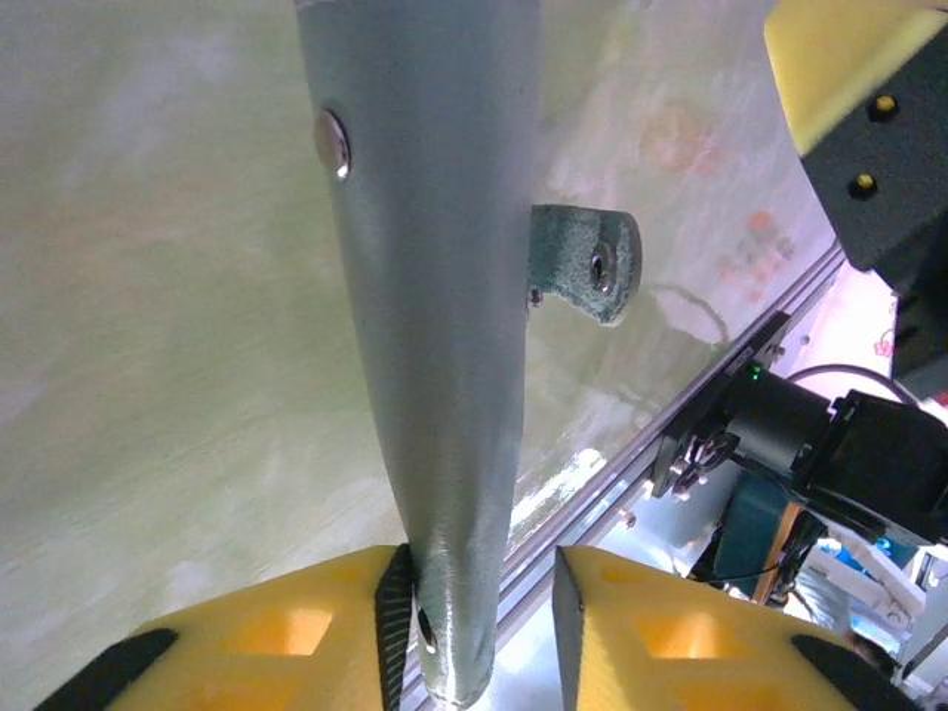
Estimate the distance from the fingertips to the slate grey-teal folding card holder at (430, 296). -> 0.044 metres
